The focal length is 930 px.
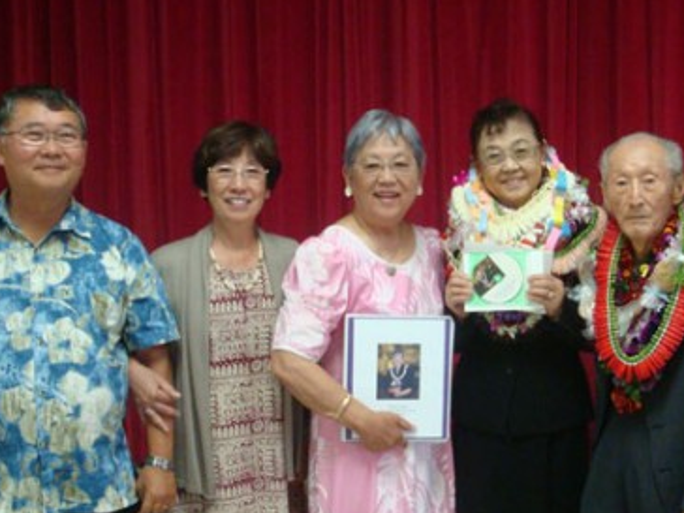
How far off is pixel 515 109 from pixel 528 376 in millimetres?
668

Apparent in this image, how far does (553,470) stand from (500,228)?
624mm

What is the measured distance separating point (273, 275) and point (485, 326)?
1.79 feet

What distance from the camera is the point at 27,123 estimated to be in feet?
6.74

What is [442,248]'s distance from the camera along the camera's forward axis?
2397 millimetres

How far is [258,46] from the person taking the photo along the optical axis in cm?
389

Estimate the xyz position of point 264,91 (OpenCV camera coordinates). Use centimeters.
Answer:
(-32, -68, 390)

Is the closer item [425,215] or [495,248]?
[495,248]

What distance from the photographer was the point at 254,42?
3.93 meters

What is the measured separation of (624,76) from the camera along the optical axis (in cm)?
365

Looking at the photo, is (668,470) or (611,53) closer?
(668,470)

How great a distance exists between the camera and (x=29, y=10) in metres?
4.04

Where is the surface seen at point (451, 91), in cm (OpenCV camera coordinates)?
(44, -66, 376)

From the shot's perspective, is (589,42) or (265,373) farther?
(589,42)

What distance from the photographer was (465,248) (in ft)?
7.29

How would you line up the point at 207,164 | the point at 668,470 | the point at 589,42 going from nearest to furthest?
the point at 668,470, the point at 207,164, the point at 589,42

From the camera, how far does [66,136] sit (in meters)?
2.08

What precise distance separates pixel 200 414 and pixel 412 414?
512 millimetres

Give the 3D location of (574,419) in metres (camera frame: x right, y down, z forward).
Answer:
(0.58, 0.41, 2.29)

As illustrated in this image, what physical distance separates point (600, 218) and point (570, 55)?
1.56m

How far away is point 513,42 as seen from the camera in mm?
3690

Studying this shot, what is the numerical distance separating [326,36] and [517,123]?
1.72 metres

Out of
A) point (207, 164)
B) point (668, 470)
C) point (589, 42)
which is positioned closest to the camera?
point (668, 470)
